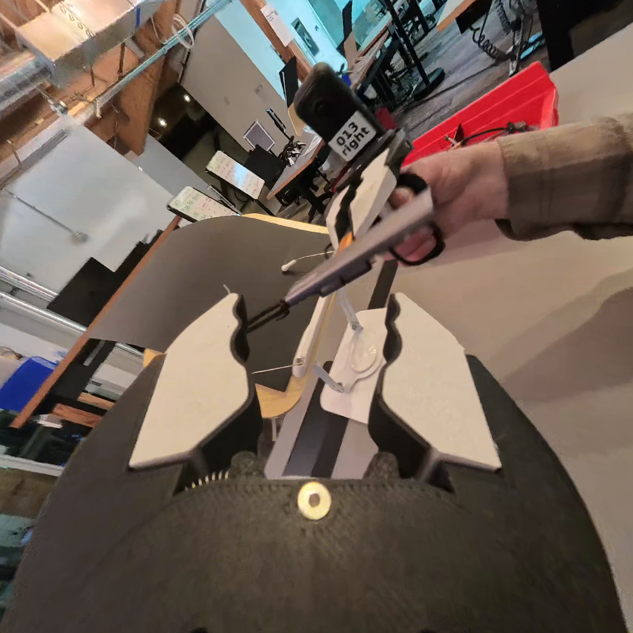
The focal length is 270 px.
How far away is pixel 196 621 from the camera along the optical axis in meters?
0.037

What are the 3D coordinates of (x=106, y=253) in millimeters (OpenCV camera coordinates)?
(-2941, -888, 3716)

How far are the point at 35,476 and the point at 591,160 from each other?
6.639m

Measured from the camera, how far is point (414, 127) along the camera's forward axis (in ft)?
9.362

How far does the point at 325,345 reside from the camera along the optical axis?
2.069 ft

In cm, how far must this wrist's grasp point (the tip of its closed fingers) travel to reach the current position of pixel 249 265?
33.6

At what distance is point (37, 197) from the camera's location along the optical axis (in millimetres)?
3342

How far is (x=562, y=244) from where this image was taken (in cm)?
36.4

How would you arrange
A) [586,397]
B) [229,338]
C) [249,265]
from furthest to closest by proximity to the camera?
[249,265], [586,397], [229,338]

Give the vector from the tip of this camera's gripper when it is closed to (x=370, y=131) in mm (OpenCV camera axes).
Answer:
(53, -170, 117)

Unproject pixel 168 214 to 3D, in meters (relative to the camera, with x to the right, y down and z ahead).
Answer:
(-2.372, -1.638, 4.250)

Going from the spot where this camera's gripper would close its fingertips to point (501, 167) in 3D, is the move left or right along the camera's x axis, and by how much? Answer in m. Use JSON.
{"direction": "right", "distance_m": 0.168}

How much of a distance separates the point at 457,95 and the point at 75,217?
15.590 ft

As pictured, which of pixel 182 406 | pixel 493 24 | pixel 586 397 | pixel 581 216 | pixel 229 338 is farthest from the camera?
pixel 493 24

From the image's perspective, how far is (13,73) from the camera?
2.138m

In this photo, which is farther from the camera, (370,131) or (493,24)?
(493,24)

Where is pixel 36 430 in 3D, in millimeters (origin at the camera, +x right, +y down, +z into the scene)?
(-3568, 1445, 3379)

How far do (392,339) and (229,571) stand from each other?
7.5 cm

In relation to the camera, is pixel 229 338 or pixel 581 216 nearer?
pixel 229 338

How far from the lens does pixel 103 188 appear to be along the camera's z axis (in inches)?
148.61

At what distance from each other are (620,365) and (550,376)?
2.19 inches

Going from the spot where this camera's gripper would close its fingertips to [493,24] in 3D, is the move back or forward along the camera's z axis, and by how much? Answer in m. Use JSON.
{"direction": "forward", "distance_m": 2.487}

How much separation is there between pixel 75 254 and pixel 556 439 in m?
4.813

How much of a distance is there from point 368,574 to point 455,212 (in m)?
0.288

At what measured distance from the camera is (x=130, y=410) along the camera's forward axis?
2.74 inches

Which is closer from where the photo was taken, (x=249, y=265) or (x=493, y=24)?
(x=249, y=265)

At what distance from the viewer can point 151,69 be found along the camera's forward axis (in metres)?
4.510
